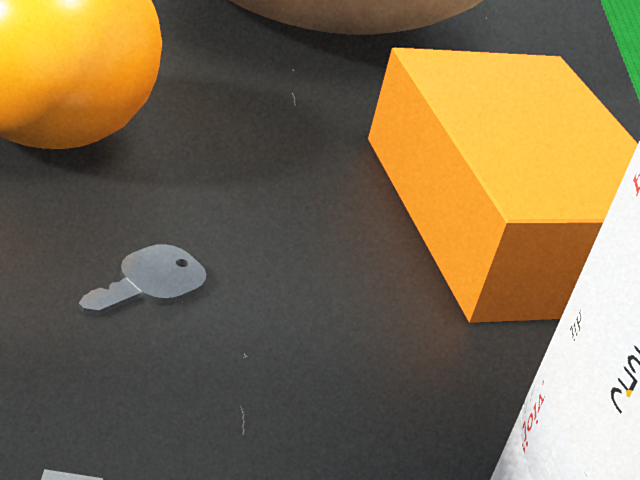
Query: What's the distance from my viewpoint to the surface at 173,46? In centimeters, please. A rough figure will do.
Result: Depth: 45 centimeters.
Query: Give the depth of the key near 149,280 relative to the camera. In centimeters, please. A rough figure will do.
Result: I'd estimate 32 centimeters.
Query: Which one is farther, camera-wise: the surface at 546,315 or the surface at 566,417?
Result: Probably the surface at 546,315.
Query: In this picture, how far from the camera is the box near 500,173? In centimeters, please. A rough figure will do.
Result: Maybe 34 centimeters.
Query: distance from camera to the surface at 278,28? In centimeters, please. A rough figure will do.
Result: It's 48 centimeters away.
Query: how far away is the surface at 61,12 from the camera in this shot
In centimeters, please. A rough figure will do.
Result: Depth: 33 centimeters.
